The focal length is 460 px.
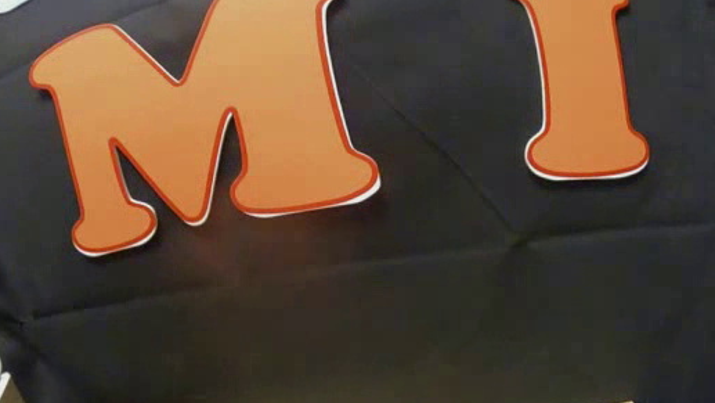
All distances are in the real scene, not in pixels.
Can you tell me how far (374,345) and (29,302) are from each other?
0.525 m

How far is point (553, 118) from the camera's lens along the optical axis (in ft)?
1.503

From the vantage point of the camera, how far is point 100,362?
1.803 ft

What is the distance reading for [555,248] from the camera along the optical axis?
1.615 feet

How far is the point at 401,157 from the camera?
0.475 m

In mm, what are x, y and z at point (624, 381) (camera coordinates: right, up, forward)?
(409, -273, 530)

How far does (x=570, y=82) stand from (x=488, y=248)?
0.242 meters

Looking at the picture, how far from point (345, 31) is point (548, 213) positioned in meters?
0.317

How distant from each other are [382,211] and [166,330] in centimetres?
33.6

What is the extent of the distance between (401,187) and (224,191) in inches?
7.71

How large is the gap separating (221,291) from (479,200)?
32.8 cm

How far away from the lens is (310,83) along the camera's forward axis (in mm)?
459

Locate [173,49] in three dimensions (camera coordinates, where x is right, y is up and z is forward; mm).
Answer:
(-198, 211, 451)

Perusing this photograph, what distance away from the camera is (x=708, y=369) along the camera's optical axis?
1.709ft

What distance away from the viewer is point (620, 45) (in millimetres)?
433

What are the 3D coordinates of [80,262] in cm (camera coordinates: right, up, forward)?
(-37.1, -6.6, 51.5)

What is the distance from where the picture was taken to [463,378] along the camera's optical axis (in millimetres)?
539

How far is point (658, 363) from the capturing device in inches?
20.52
